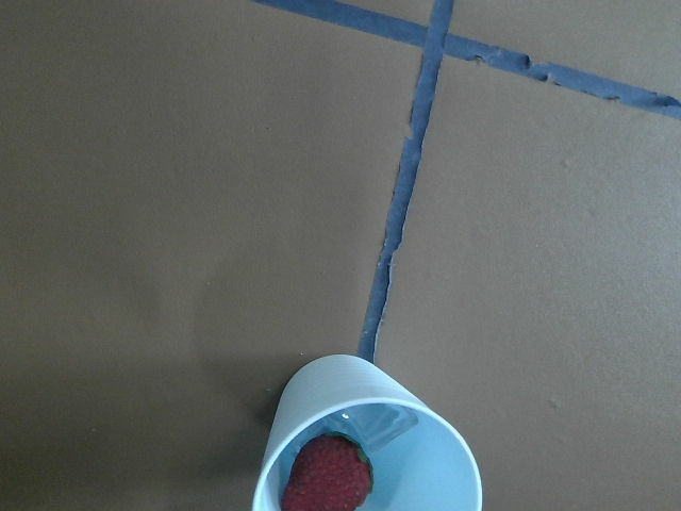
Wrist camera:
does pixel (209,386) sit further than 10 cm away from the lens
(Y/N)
Y
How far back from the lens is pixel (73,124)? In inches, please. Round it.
8 in, roughly.
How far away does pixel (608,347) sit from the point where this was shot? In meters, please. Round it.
I'd estimate 0.26 m.
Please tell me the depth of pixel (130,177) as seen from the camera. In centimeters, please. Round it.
Somewhere near 22 cm.
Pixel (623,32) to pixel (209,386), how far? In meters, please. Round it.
Roughly 0.27 m in a straight line.
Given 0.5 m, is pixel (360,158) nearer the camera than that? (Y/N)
Y
